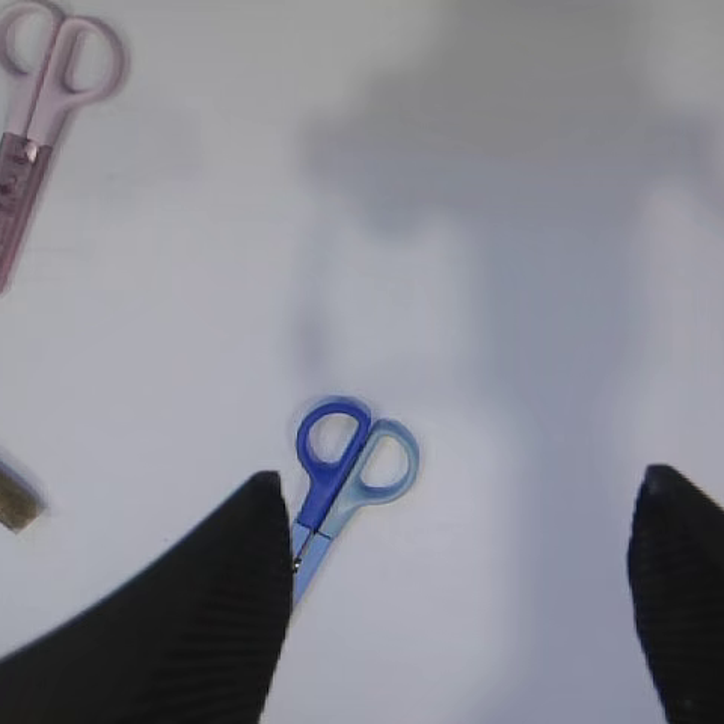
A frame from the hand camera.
Prompt: Where is the pink scissors seen at (32, 138) left-right relative to the gripper fingers, and how far? Measure in cm. Digits only. Use signs: + is right.
Response: -17.0

Prompt: What's the sideways correction so the jaws line up with the blue scissors seen at (341, 483)? Measure in cm. Digits only. Positive means right.
Response: -4.7

Prompt: Given the gripper's current pointing direction, how far ahead of the fingertips is the pink scissors seen at (32, 138)? Measure in cm. Digits only.
Response: 21.7

Prompt: In camera terms, does the TCP go up or down to point at the pink scissors seen at (32, 138)?
Response: up

